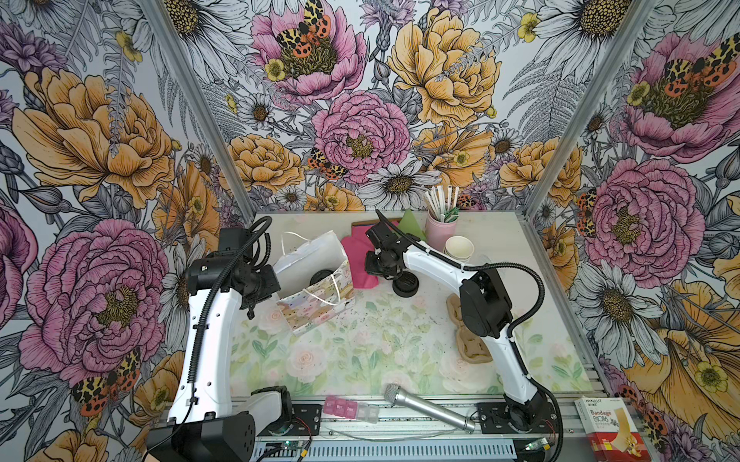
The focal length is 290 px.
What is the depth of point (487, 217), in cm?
124.1
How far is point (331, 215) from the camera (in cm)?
125.6
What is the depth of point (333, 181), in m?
1.157
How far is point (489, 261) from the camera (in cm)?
107.8
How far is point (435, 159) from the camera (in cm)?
107.9
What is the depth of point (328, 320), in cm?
92.3
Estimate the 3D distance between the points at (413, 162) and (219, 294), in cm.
83.1
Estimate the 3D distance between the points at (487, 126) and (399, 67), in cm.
35.4
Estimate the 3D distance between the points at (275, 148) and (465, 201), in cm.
78.0
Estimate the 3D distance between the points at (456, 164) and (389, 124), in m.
0.299
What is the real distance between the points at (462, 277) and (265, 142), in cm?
82.2
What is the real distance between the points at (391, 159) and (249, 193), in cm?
59.5
